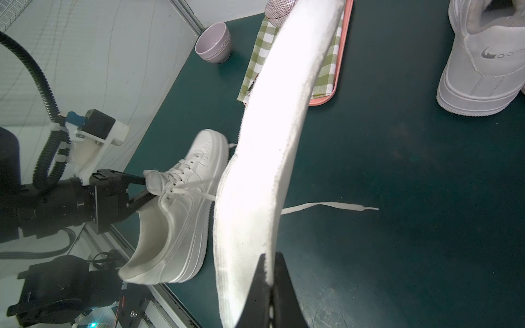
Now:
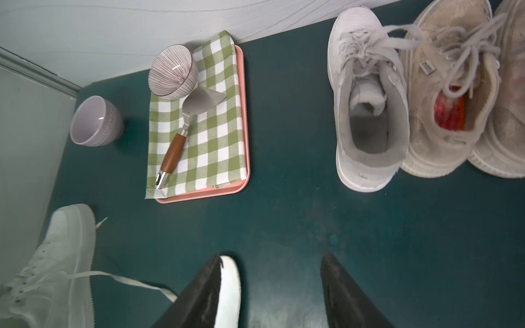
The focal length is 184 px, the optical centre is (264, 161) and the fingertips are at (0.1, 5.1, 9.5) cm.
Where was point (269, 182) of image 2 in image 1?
[353, 102]
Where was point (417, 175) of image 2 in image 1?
out of view
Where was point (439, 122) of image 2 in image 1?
out of view
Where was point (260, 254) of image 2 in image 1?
[327, 159]
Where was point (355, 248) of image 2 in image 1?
[440, 170]
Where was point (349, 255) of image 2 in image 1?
[429, 173]
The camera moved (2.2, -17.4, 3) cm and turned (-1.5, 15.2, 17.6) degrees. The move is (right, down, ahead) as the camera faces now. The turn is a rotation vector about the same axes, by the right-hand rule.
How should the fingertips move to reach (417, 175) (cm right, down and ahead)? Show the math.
In image 1: out of view, so can't triangulate
Depth ~ 25.1 cm
Right of the camera = (x - centre x) * depth / focal length = (417 - 264) * 25.1 / 184 = 20.9 cm
Down from the camera = (y - centre y) * depth / focal length = (175 - 161) * 25.1 / 184 = 1.9 cm
From the fingertips = (right, down, depth) - fingertips = (20.9, 1.9, 25.1) - (0.1, 5.1, 9.5) = (20.8, -3.2, 15.6) cm
Between the fingers? no
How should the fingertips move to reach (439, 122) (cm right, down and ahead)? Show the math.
In image 1: out of view, so can't triangulate
Depth ~ 21.1 cm
Right of the camera ~ 20.1 cm
Down from the camera ~ -4.2 cm
From the fingertips = (right, down, depth) - fingertips = (20.1, -4.2, 21.1) - (0.1, 5.1, 9.5) = (20.0, -9.3, 11.6) cm
Between the fingers? no
